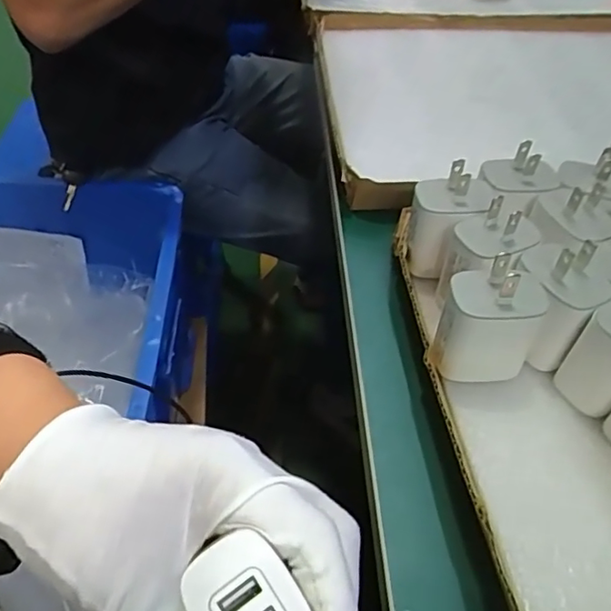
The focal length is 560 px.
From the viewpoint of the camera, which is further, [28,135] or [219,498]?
[28,135]

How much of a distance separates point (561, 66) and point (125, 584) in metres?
0.488

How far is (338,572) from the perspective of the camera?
16.8cm

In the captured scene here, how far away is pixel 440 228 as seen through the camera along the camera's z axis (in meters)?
0.285

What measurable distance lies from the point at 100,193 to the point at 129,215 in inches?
1.85

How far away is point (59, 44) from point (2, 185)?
27.8 centimetres

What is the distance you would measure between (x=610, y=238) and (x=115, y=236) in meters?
0.670

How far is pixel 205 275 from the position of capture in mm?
1415

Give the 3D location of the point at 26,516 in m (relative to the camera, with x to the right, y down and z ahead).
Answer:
(-0.088, 0.067, 0.178)

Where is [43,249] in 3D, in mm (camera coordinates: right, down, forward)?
(-375, -80, 801)

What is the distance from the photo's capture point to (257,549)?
16.2cm

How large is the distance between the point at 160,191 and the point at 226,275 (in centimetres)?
71.6

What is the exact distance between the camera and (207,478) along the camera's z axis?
17.9 centimetres

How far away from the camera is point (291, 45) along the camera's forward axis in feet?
4.100

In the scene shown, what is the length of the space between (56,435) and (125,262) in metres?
0.662

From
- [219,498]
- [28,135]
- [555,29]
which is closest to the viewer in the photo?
[219,498]

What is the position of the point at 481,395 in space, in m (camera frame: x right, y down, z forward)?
(0.081, 0.042, 0.260)

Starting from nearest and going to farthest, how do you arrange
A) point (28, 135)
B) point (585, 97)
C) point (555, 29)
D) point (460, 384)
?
point (460, 384) < point (585, 97) < point (555, 29) < point (28, 135)

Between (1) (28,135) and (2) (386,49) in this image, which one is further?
(1) (28,135)

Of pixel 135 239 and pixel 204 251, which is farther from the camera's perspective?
pixel 204 251

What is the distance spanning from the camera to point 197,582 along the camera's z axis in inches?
6.19

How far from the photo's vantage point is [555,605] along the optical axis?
19.7 centimetres

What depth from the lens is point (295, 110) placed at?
0.971 m
